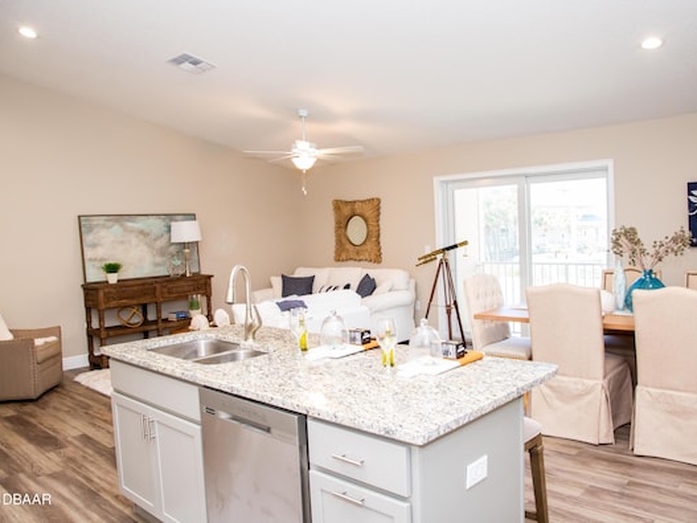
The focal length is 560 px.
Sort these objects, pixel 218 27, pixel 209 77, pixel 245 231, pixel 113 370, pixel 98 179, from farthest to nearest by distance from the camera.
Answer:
pixel 245 231
pixel 98 179
pixel 209 77
pixel 218 27
pixel 113 370

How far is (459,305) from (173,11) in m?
4.52

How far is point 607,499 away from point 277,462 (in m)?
1.83

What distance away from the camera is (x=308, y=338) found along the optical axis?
286 cm

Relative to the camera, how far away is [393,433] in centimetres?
153

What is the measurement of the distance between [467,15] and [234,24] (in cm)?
169

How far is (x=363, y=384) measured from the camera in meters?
1.98

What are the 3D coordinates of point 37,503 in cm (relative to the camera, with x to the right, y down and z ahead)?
(-171, 134, 317)

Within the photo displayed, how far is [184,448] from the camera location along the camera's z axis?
2.43 m

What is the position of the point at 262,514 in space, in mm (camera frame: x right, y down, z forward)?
(-308, 912, 2032)

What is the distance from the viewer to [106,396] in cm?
522

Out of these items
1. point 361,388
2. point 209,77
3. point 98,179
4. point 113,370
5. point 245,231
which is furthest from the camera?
point 245,231

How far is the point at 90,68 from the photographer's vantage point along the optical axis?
5.44 meters

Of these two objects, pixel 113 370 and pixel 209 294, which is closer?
pixel 113 370

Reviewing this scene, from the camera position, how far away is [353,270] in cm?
741

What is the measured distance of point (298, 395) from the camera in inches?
74.8

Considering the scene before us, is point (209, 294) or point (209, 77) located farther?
point (209, 294)

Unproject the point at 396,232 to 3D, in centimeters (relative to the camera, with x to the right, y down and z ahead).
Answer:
(63, -38, 725)

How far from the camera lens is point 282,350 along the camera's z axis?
2.66 m

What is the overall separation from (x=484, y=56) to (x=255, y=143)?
3.89m

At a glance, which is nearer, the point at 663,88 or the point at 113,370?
the point at 113,370

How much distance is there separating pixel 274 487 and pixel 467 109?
426 cm

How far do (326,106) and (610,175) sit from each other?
2.89 meters
